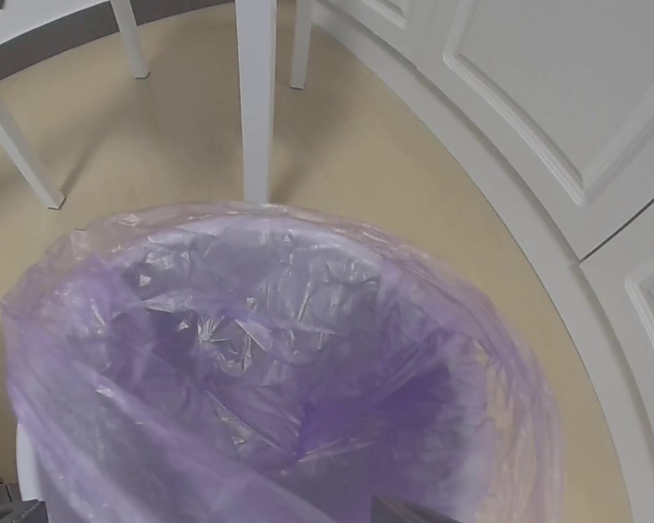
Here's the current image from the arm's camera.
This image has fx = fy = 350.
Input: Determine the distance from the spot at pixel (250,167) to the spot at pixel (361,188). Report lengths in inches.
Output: 9.3
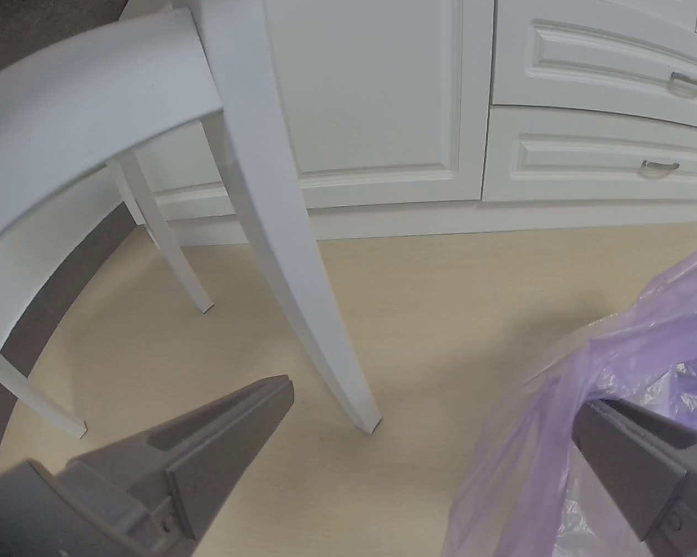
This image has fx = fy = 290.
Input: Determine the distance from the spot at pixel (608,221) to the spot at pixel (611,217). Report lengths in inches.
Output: 0.6
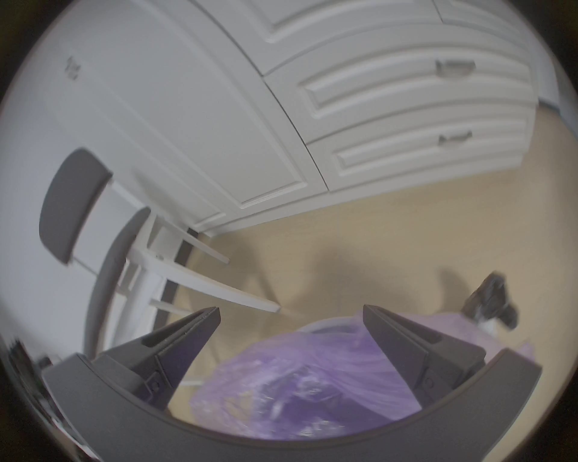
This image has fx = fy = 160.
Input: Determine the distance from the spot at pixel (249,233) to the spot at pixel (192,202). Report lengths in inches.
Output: 11.8
